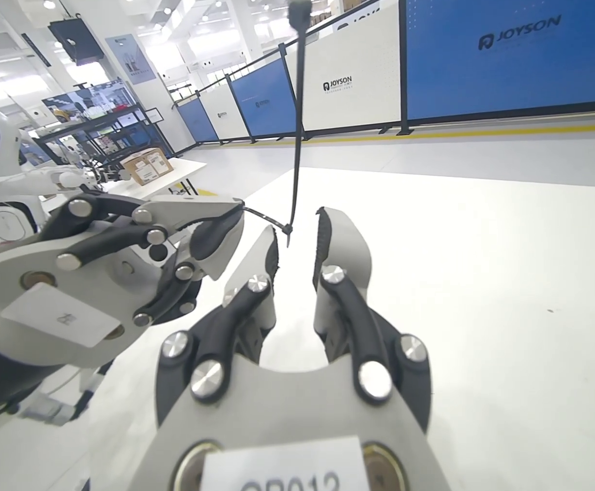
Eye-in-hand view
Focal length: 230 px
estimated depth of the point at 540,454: 14.3 cm
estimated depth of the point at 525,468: 14.2 cm
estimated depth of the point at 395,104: 202.3 cm
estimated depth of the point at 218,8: 398.3 cm
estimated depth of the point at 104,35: 344.4 cm
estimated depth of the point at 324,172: 55.2 cm
